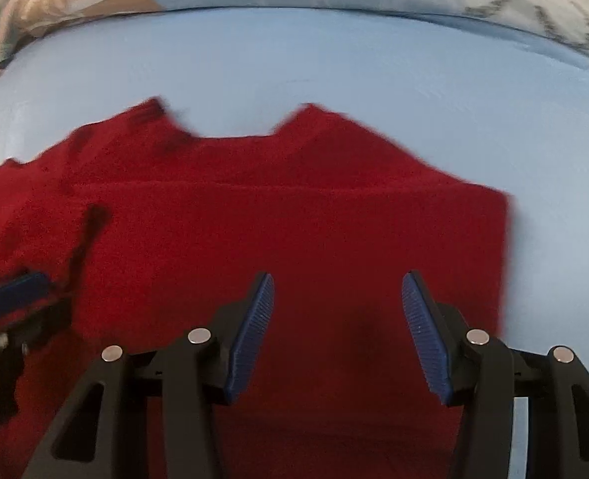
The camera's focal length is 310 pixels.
Q1. Tell me the distance between the camera and point x=475, y=384. Use millimetres.
A1. 60 mm

Q2. Please estimate how far point x=391, y=348 lies from point x=475, y=384. Use millimetres.
A2. 75 mm

Q3. Point x=424, y=147 is less than 90 mm from camera, true? Write 1 for yes and 0 for no.
A3. 0

Q4. Can you estimate how far point x=216, y=402 is from point x=585, y=219? Use millimetres.
A4. 287 mm

